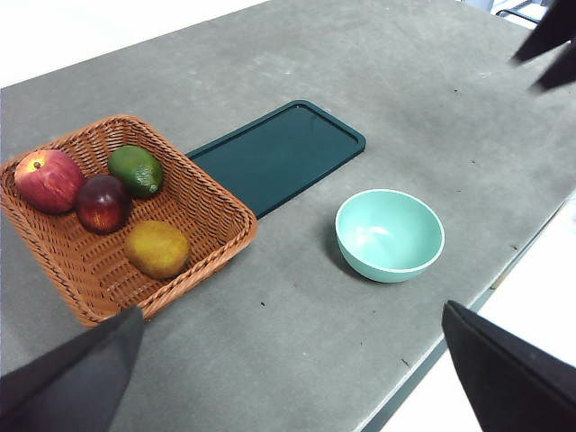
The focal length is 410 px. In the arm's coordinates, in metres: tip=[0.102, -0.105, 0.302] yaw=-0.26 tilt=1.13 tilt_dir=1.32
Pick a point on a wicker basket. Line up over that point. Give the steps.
Wicker basket: at (91, 272)
Spot straight below the gripper: below the picture
Gap right in the picture ≈ -0.230 m
Gap up in the picture ≈ 0.209 m
Picture right, in the arm's axes = (cos(yaw), sin(yaw)) = (cos(-0.26), sin(-0.26)) = (0.966, -0.257)
Picture up, in the arm's axes = (-sin(yaw), cos(yaw)) = (0.257, 0.966)
Move = gap right × picture right + gap up × picture up = -0.230 × (0.966, -0.257) + 0.209 × (0.257, 0.966) = (-0.168, 0.261) m
Target = tip + move = (0.102, -0.105) + (-0.168, 0.261) = (-0.066, 0.156) m
Length of the move = √((-0.168)² + 0.261²) = 0.310 m
Lined up to begin with (within 0.02 m)? 0.310 ≥ 0.02, so no
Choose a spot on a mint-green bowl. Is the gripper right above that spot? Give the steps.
Mint-green bowl: at (389, 233)
Spot straight below the gripper: below the picture
Gap right in the picture ≈ 0.112 m
Gap up in the picture ≈ 0.276 m
Picture right, in the arm's axes = (cos(yaw), sin(yaw)) = (cos(-0.26), sin(-0.26)) = (0.966, -0.257)
Picture up, in the arm's axes = (-sin(yaw), cos(yaw)) = (0.257, 0.966)
Move = gap right × picture right + gap up × picture up = 0.112 × (0.966, -0.257) + 0.276 × (0.257, 0.966) = (0.179, 0.238) m
Target = tip + move = (0.102, -0.105) + (0.179, 0.238) = (0.281, 0.133) m
Length of the move = √(0.179² + 0.238²) = 0.298 m
Lined up (within 0.02 m)? 0.298 ≥ 0.02, so no
